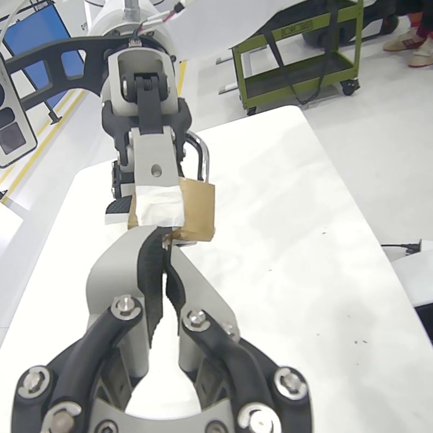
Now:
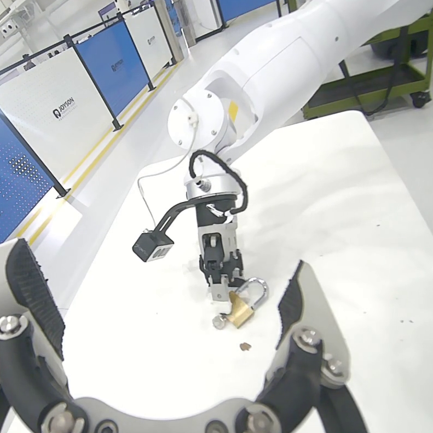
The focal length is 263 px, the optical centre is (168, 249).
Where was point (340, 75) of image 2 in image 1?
[274, 64]
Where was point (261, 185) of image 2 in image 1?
hidden
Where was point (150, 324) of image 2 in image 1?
hidden
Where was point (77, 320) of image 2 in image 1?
[7, 361]
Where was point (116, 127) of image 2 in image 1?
[54, 120]
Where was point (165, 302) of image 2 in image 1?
hidden
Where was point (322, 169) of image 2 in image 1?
[263, 169]
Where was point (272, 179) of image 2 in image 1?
[214, 182]
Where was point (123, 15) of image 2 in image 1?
out of view
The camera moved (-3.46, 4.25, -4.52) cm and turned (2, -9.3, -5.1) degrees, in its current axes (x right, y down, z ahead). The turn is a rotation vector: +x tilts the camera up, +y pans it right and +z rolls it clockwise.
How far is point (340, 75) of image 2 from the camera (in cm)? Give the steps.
Same point in image 1: (274, 64)
Lens distortion: too large to triangulate
Depth by eye ≈ 190.7 cm
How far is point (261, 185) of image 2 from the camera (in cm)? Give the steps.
Same point in image 1: hidden, so can't triangulate
Depth by eye ≈ 53.6 cm
